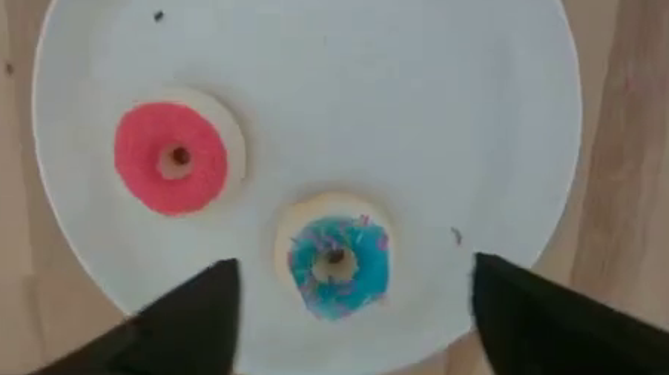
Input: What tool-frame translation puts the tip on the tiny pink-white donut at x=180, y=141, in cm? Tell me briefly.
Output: Looks like 5.6cm left, 1.1cm up and 7.0cm forward.
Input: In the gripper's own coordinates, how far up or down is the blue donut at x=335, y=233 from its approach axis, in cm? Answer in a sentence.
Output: Move the gripper 2.4cm down.
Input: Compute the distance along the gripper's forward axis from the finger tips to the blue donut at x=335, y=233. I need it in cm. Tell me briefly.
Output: Approx. 6.9cm.
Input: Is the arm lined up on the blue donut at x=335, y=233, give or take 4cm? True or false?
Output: true
